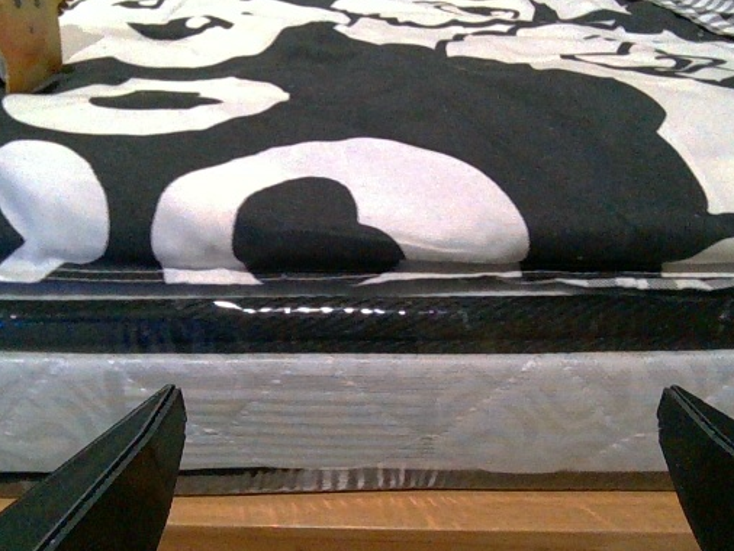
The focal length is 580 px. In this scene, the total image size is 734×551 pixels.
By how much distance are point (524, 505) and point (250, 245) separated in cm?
13.8

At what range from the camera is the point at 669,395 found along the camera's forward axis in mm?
98

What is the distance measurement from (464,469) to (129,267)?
142 millimetres

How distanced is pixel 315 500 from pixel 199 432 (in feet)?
0.166

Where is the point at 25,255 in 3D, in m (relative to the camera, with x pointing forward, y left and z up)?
(0.198, 0.118, 0.007)

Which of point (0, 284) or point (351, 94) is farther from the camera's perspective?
point (351, 94)

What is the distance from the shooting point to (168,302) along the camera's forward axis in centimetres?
19.1

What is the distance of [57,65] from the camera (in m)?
0.289

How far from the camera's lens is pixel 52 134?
0.722ft

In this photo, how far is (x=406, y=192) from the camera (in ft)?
0.664

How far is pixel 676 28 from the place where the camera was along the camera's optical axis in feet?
1.489

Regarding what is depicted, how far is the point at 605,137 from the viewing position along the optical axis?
226 millimetres

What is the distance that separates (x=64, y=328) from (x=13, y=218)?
42 mm

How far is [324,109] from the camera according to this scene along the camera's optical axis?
0.834ft

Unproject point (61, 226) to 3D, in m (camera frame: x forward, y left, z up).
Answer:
(0.193, 0.102, 0.016)

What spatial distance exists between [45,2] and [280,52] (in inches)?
5.00

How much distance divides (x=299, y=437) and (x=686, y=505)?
5.63 inches

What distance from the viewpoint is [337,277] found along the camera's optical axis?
196 mm

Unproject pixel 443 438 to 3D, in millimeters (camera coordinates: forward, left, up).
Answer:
(213, -28, -60)

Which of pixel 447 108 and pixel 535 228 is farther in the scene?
pixel 447 108
